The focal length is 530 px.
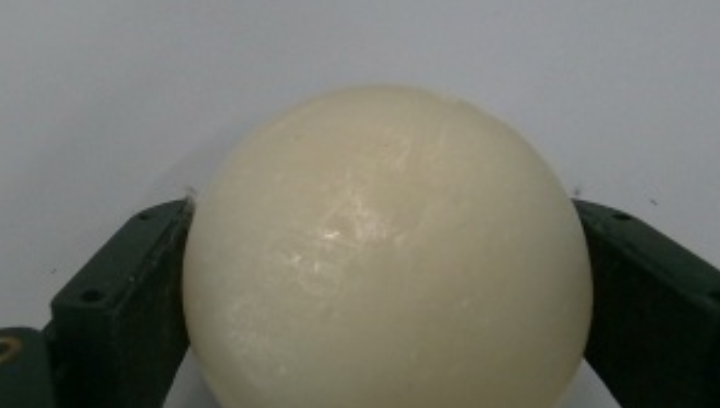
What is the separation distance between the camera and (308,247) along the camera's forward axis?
0.235 feet

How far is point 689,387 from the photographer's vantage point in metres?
0.071

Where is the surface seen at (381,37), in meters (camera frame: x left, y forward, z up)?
(-0.005, 0.136, 0.042)

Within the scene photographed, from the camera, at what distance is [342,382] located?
0.223 ft

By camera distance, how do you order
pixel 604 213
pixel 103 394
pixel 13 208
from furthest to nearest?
pixel 13 208 > pixel 604 213 > pixel 103 394

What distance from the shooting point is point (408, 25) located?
0.137m

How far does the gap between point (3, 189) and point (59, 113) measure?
0.022 m

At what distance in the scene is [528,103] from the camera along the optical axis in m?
0.132

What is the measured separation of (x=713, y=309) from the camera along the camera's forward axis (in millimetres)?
68

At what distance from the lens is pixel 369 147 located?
0.251ft

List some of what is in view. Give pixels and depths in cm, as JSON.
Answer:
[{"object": "cream-coloured ball", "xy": [384, 296], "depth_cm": 7.0}]

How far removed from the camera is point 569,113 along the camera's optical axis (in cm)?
13.2

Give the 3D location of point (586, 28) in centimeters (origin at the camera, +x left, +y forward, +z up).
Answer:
(-5.8, 14.1, 4.6)

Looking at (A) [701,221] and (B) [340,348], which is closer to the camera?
(B) [340,348]

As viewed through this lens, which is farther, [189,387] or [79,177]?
[79,177]

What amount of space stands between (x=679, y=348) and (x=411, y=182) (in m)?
0.041

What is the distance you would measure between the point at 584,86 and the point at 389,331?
9.6 cm
